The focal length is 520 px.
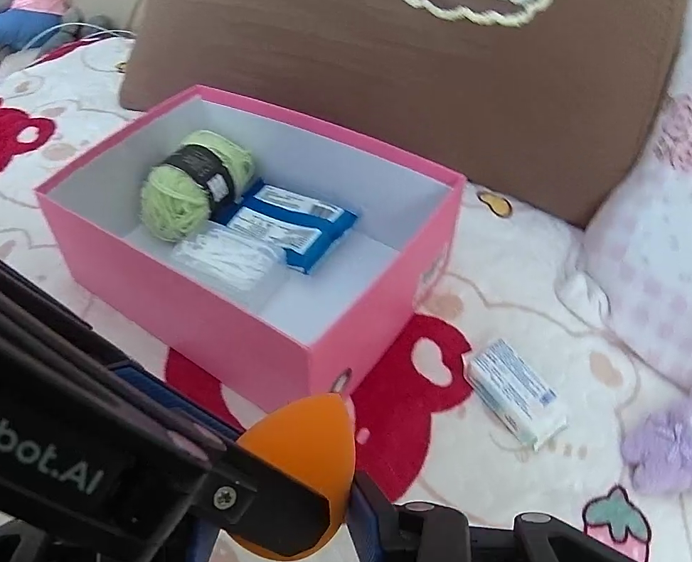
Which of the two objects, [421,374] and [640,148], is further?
[640,148]

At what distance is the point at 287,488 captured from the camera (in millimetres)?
109

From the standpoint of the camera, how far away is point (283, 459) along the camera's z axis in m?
0.133

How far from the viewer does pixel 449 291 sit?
18.10 inches

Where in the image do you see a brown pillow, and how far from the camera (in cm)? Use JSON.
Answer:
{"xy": [401, 32], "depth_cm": 48.7}

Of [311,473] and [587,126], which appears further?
[587,126]

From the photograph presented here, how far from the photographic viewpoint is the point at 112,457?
0.189ft

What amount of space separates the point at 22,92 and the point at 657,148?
84.0 cm

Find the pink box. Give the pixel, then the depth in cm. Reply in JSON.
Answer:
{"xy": [358, 309], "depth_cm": 31.0}

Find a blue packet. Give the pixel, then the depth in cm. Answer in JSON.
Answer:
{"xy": [291, 224], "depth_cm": 47.7}

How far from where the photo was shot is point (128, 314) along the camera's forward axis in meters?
0.413

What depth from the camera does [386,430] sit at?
0.370m

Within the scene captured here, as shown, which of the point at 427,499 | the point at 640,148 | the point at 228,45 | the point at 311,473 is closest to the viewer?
the point at 311,473

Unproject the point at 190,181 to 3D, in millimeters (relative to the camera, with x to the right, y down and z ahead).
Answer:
(-134, -91, 450)

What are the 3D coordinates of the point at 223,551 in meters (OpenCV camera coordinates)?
(-0.075, 0.169, 0.295)

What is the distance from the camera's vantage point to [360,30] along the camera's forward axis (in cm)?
50.3

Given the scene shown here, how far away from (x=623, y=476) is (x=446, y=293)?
215 millimetres

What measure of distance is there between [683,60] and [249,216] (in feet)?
1.463

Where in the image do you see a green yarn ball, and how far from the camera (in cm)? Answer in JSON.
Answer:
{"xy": [190, 190], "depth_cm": 44.7}

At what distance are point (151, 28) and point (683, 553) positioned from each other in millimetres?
790

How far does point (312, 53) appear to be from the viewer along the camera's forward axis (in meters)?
0.530
